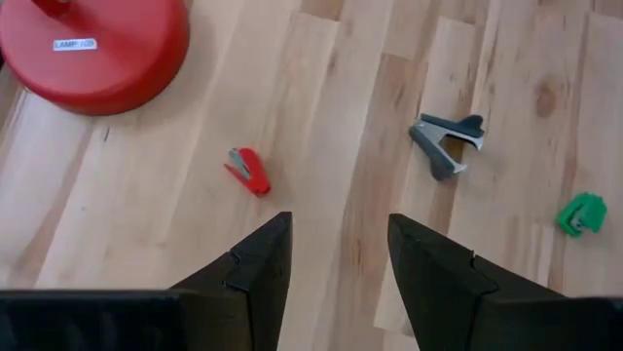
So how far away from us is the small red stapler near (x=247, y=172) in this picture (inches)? 9.9 in
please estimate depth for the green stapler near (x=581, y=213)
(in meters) 0.248 m
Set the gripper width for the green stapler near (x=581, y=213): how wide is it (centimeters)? 3.9 cm
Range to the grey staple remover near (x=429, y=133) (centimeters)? 25.8 cm
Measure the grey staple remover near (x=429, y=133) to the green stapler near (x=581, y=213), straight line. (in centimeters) 13.5 cm
